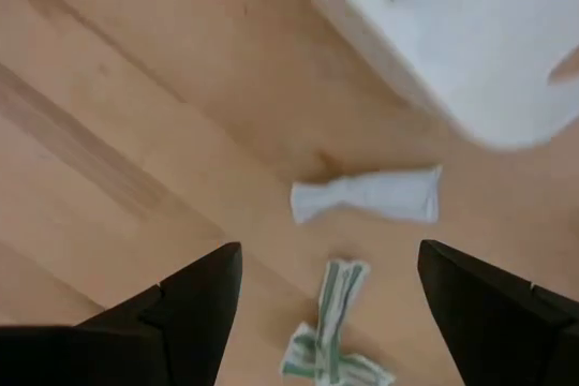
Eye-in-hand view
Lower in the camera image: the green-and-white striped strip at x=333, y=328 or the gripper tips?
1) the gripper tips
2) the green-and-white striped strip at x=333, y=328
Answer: 2
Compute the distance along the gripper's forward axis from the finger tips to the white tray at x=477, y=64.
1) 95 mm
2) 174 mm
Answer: 1
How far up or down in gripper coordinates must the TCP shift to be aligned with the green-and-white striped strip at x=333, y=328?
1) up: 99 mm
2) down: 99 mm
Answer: 2
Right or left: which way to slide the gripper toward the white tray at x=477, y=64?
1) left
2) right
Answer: 2
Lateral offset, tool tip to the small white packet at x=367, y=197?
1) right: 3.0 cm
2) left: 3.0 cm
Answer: 1
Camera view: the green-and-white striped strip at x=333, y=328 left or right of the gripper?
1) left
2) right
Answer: 2
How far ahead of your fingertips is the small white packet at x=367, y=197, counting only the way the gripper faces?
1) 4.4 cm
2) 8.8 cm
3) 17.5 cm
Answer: 2
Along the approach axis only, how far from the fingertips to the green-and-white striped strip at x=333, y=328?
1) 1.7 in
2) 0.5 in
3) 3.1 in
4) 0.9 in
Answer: 3
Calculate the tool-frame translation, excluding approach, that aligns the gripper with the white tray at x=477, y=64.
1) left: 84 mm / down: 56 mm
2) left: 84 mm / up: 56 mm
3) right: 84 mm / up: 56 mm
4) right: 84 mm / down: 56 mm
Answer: 3
